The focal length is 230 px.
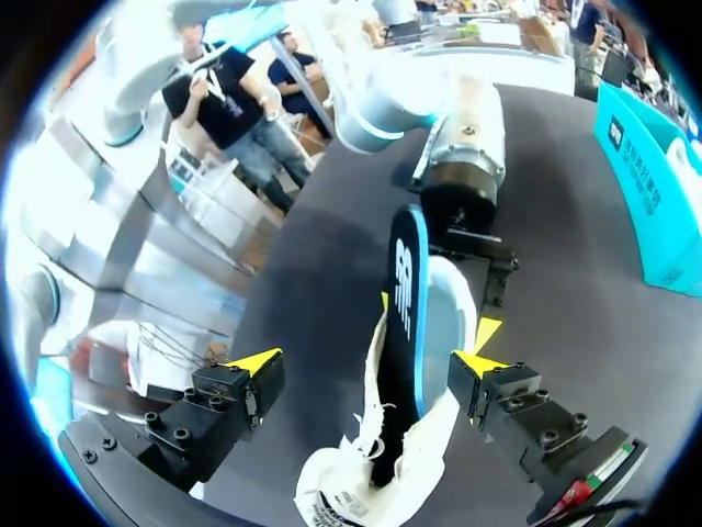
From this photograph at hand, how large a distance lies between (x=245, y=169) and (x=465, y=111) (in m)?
1.29

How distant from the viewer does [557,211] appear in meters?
0.24

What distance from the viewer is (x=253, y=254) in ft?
3.81

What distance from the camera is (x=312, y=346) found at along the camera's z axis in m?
0.30

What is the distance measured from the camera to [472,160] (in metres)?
0.21

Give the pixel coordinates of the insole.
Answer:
(406, 309)

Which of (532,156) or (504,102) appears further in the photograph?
(504,102)

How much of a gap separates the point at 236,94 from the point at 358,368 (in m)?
1.33

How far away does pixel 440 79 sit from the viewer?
8.60 inches

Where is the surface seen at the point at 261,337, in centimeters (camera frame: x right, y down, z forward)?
(-17.2, 11.0, 33.9)

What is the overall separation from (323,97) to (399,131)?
5.128 ft

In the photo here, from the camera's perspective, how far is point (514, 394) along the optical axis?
0.201 feet

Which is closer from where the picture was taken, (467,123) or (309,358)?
(467,123)

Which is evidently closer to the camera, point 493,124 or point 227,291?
point 493,124

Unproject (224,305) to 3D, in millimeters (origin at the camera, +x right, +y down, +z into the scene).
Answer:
(-432, 108, 600)

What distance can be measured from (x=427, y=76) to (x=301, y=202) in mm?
337

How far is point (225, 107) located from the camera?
794mm

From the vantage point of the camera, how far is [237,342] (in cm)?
35.7
